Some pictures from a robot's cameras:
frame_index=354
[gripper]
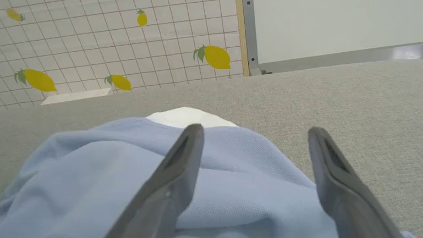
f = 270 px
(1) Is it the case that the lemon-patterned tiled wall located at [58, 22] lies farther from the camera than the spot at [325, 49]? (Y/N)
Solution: N.
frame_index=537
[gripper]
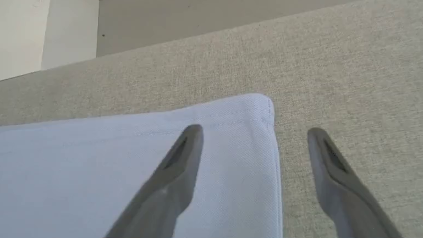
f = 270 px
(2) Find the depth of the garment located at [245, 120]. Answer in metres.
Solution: 0.171 m.
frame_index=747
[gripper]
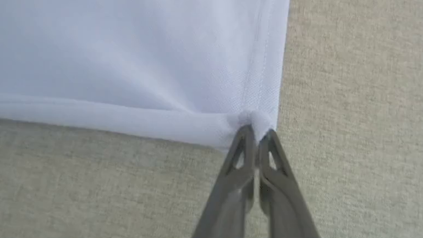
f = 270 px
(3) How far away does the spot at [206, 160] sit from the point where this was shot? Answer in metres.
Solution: 0.143 m.
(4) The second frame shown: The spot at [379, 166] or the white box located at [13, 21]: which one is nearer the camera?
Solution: The spot at [379, 166].
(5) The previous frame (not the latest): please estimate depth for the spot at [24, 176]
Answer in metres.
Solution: 0.201 m.
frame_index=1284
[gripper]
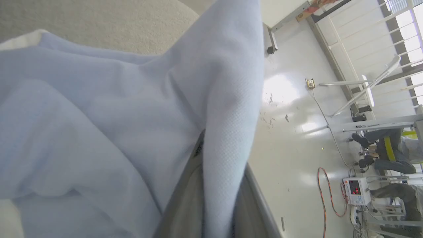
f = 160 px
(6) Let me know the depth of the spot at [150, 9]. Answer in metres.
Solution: 0.255 m.
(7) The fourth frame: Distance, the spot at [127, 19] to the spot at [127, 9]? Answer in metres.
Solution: 0.019 m.
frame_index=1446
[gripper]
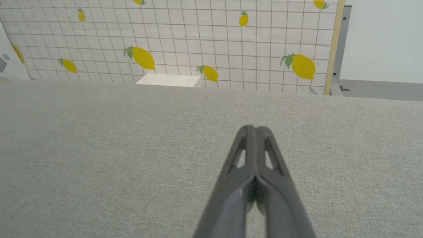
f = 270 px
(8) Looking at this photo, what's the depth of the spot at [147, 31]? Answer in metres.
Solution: 0.993 m.
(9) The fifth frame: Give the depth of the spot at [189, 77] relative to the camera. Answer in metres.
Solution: 1.040 m.
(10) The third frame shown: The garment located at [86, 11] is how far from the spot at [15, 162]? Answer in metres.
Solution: 0.089 m.
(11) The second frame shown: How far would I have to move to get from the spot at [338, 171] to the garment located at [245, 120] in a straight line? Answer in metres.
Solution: 0.094 m.
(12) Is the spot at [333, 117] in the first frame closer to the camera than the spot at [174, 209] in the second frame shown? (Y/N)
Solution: N.
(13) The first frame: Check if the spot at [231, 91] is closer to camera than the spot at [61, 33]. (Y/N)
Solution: Y.
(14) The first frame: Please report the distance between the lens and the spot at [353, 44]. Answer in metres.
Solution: 1.060 m.
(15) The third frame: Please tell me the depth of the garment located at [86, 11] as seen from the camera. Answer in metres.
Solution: 0.161 m.
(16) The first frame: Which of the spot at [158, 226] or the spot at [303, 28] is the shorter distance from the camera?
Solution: The spot at [158, 226].
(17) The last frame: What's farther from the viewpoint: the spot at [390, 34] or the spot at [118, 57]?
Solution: The spot at [118, 57].
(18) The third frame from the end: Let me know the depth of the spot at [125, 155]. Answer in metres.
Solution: 0.146 m.
